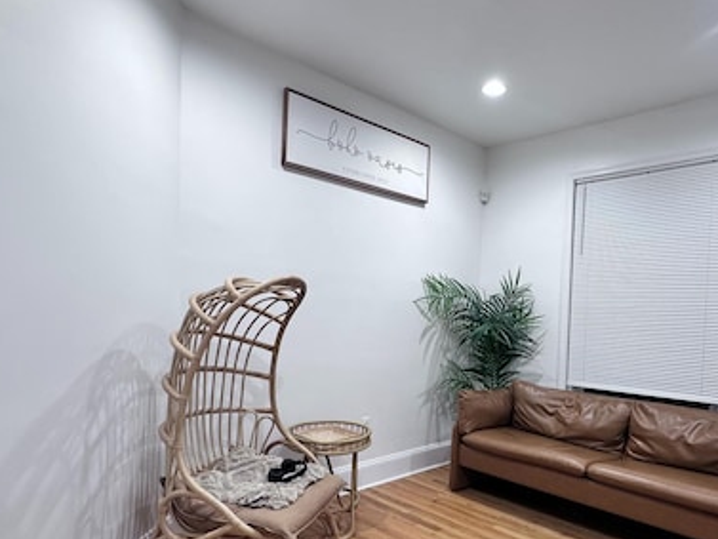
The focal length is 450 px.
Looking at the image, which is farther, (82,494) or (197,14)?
(197,14)

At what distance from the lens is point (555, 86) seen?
3.01 meters

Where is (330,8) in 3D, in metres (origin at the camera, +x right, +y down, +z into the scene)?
(-0.11, -1.29, 2.52)

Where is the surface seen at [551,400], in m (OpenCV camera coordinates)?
(1.46, 1.00, 3.08)

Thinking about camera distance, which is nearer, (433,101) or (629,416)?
(629,416)

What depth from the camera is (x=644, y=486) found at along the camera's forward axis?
2.07 meters

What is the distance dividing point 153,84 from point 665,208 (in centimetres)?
321

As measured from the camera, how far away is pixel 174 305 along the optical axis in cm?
246

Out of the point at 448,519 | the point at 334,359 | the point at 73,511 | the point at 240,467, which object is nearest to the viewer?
the point at 73,511

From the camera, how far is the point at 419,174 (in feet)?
12.0

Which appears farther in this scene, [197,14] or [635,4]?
[197,14]

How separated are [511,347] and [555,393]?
56 centimetres

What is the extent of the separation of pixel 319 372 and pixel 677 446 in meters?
2.31

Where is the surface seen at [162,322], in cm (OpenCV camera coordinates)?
(-94, 29, 236)

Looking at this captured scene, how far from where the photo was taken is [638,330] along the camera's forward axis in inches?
118

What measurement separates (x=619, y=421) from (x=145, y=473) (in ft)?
9.28

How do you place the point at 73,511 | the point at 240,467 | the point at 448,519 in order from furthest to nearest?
the point at 448,519
the point at 240,467
the point at 73,511

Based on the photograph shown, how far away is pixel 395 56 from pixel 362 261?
131cm

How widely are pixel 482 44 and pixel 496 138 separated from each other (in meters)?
1.45

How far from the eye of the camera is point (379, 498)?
2.93 metres

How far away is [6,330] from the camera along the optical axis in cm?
153

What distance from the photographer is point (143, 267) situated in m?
2.22

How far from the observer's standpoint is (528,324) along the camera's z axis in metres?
3.65
